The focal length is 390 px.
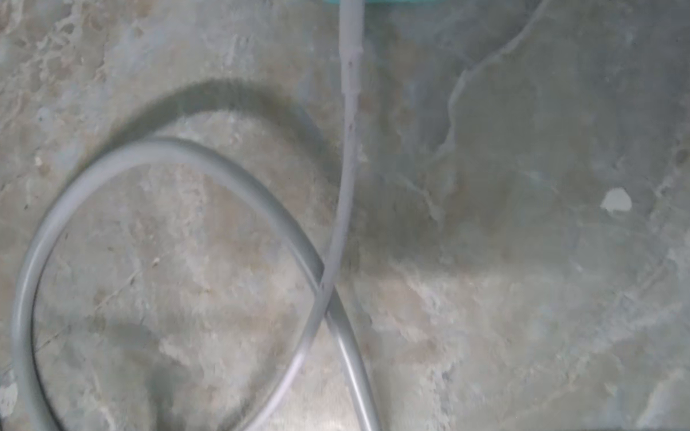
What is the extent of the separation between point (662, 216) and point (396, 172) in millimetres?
85

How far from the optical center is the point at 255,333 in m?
0.140

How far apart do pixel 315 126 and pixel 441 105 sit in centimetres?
4.1

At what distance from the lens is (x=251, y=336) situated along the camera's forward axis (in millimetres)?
140

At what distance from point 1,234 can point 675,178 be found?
24.0cm

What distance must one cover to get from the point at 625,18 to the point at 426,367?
119 mm

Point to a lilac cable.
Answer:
(349, 93)

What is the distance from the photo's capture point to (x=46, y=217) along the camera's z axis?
0.435 ft

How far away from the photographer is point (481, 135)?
5.35 inches

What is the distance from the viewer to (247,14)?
132 millimetres

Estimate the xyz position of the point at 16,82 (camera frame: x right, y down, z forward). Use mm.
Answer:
(-122, -46, 133)

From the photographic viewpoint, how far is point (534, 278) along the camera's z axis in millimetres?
139

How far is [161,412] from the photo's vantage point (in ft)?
0.466

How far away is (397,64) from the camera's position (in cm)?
13.4

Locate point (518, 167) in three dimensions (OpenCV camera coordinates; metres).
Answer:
(0.055, -0.013, 0.137)
